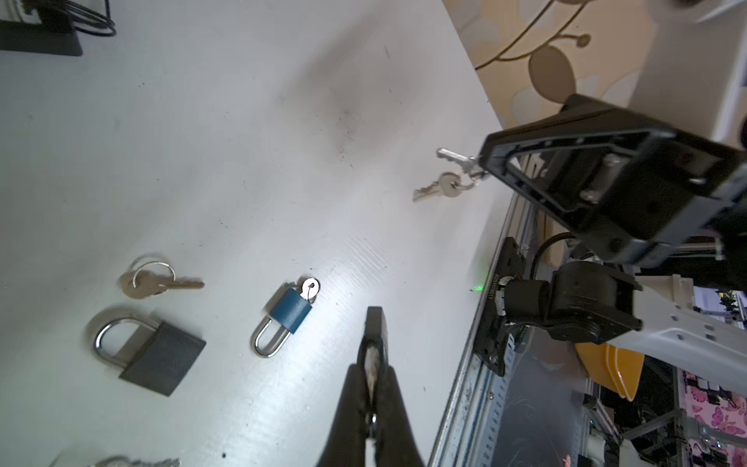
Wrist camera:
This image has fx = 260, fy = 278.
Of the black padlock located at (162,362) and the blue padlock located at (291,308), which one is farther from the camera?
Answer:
blue padlock
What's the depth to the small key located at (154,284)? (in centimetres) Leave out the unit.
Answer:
15.9
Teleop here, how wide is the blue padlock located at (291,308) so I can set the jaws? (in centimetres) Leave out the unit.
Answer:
2.4
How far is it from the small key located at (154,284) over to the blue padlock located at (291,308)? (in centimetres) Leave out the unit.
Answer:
8.7
